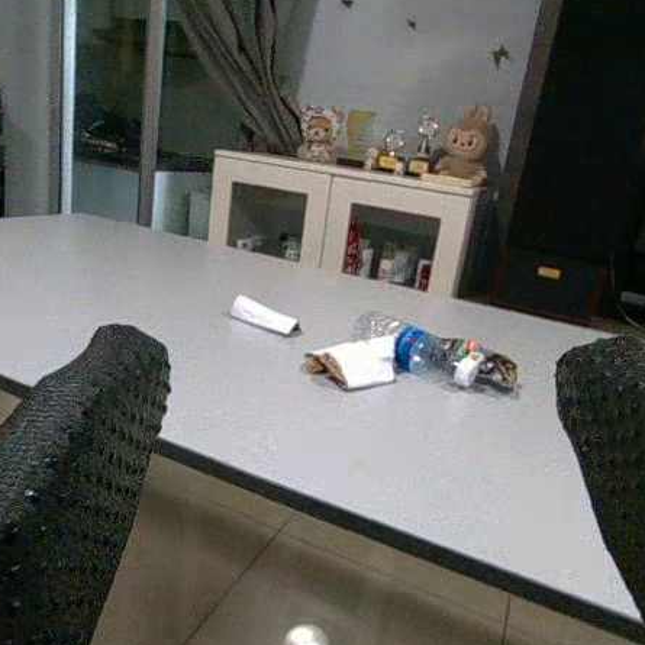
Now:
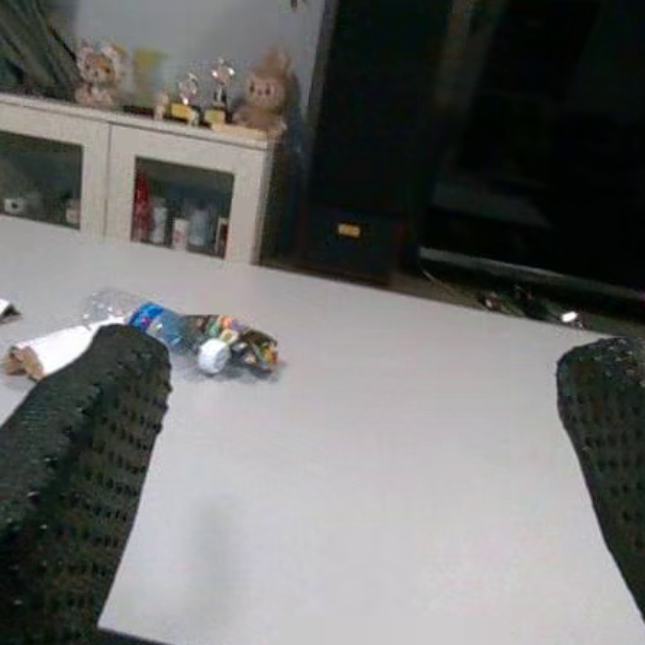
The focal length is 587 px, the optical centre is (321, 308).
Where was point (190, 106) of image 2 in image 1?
[396, 158]
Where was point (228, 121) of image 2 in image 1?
[430, 170]
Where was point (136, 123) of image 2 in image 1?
[355, 175]
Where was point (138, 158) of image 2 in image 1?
[353, 205]
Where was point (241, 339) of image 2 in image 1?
[488, 360]
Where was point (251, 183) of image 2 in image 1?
[456, 227]
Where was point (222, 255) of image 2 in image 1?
[422, 293]
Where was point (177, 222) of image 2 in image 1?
[384, 262]
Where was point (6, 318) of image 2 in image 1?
[294, 332]
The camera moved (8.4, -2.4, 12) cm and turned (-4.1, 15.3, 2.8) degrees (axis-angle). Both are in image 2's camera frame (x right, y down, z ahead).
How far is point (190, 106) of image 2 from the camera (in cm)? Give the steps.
In image 1: (396, 158)
Lens distortion: small
Corrected for the turn = (396, 158) rotated by (4.1, -15.3, -2.8) degrees = (230, 112)
Shift in x = 230 − 190 = 40 px
Pixels from centre = 230 − 321 = -91 px
Depth = (focal length × move right − pixels from centre × move ahead) / shift = (587 × 8.4 − (-91) × 12) / 40 = (4930.8 − (-1092)) / 40 = 6022.8 / 40 = 150.6 cm
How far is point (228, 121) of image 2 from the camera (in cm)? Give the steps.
In image 1: (430, 170)
Lens distortion: small
Corrected for the turn = (430, 170) rotated by (4.1, -15.3, -2.8) degrees = (265, 125)
Shift in x = 265 − 228 = 37 px
Pixels from centre = 265 − 321 = -56 px
Depth = (focal length × move right − pixels from centre × move ahead) / shift = (587 × 8.4 − (-56) × 12) / 37 = (4930.8 − (-672)) / 37 = 5602.8 / 37 = 151.4 cm
